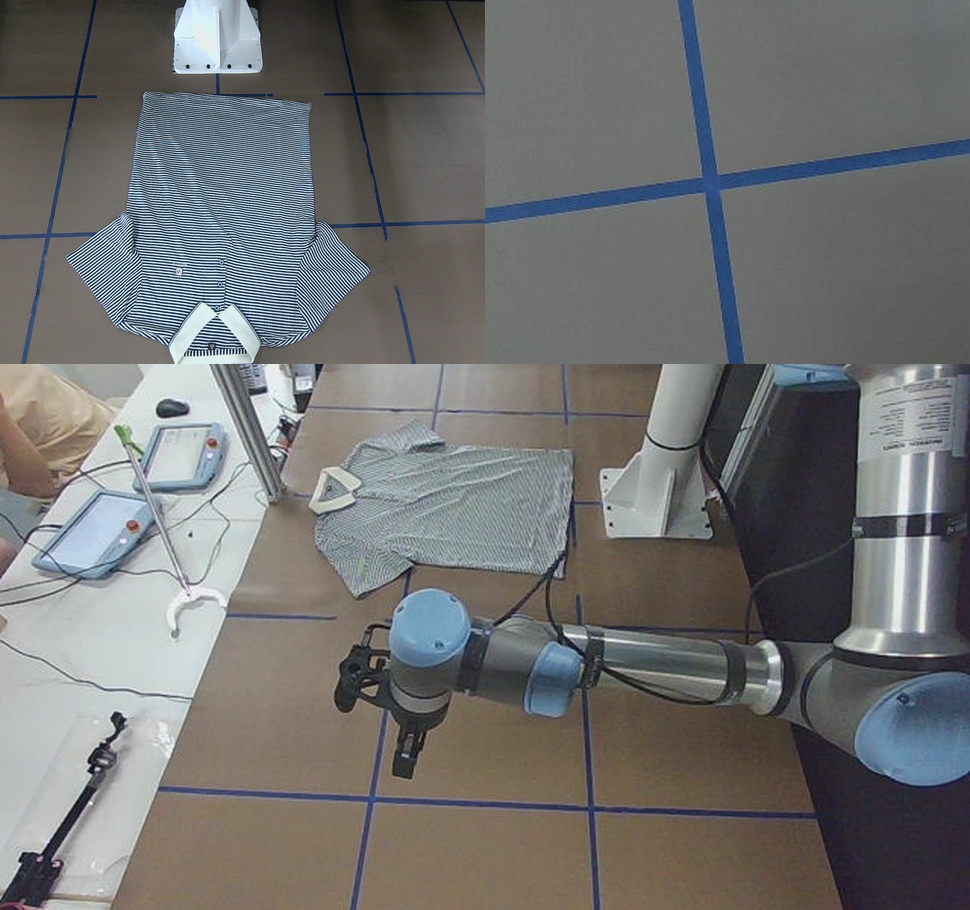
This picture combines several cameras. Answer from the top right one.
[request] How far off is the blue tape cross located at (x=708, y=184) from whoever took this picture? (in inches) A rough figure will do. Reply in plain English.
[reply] Along the camera's viewing axis, the blue tape cross located at (x=708, y=184) is 16 in out.
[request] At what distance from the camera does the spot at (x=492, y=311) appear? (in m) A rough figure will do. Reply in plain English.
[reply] Seen from the camera, the spot at (x=492, y=311) lies at a depth of 0.41 m.
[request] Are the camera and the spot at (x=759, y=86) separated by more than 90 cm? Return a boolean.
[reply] False
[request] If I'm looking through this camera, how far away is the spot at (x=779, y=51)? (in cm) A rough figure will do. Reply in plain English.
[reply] In this image, the depth of the spot at (x=779, y=51) is roughly 43 cm.
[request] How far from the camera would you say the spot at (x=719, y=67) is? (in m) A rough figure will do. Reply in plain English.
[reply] Seen from the camera, the spot at (x=719, y=67) lies at a depth of 0.43 m.
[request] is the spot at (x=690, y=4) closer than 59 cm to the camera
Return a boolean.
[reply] True
